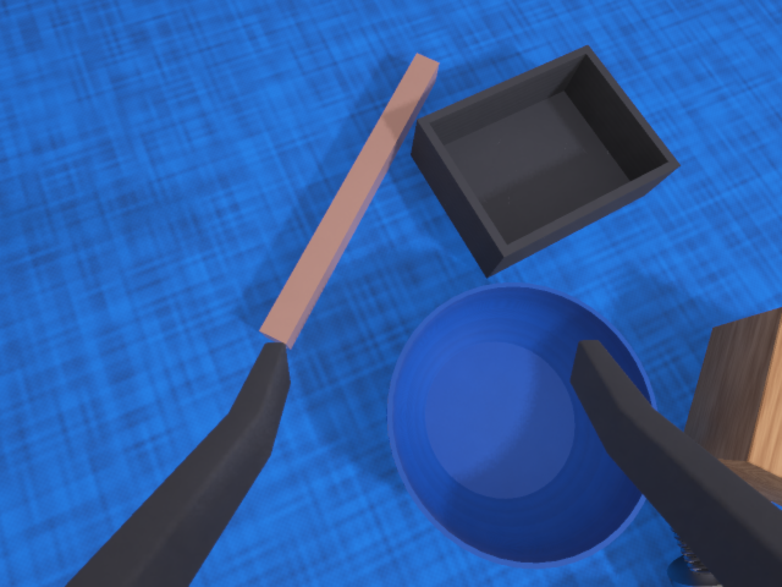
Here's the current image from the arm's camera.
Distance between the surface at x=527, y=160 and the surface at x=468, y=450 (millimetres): 166 millimeters
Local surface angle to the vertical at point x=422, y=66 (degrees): 90 degrees
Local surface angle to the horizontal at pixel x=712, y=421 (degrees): 90 degrees
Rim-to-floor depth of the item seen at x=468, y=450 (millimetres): 37 millimeters
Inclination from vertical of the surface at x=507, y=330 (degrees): 46 degrees
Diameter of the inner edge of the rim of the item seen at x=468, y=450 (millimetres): 112 millimeters
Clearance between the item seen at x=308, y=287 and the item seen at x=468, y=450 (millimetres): 54 millimeters
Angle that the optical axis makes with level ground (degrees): 74 degrees
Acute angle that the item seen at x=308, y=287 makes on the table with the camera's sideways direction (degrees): 65 degrees
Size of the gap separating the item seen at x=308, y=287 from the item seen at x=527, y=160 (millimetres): 8 millimeters
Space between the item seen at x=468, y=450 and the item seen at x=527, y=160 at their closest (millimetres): 15 millimeters
